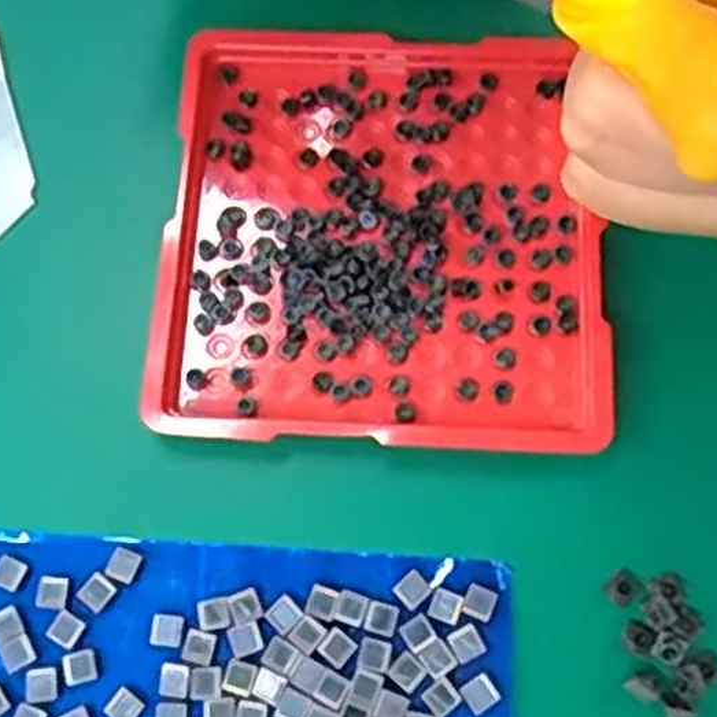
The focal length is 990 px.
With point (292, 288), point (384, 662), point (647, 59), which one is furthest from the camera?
point (292, 288)

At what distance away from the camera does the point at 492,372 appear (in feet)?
0.723

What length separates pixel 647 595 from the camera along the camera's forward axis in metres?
0.205

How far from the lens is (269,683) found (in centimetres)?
20.2

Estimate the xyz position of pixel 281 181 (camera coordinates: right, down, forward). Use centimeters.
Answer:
(-1.8, -4.2, 23.5)

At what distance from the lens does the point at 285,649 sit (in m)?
0.203

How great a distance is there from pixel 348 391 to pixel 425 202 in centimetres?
4.9

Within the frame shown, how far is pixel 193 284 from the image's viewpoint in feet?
0.743

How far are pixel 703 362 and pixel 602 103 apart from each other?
96 mm

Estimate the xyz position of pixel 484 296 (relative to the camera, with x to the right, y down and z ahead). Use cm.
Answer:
(2.9, -1.4, 22.5)

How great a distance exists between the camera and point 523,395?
21.9cm

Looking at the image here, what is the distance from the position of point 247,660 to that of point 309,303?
0.254 ft

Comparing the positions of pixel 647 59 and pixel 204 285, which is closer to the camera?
pixel 647 59

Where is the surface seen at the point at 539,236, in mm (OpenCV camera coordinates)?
(42, -28, 229)

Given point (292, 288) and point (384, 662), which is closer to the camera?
point (384, 662)

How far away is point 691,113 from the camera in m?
0.138

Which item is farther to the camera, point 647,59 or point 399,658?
point 399,658

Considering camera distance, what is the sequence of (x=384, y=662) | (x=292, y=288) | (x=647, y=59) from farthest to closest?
(x=292, y=288) → (x=384, y=662) → (x=647, y=59)

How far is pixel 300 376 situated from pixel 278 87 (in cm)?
7.4

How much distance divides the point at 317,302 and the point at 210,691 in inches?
3.35

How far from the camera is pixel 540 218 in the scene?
0.230 meters

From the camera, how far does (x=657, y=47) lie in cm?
14.3

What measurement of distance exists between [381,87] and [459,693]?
14.0 cm
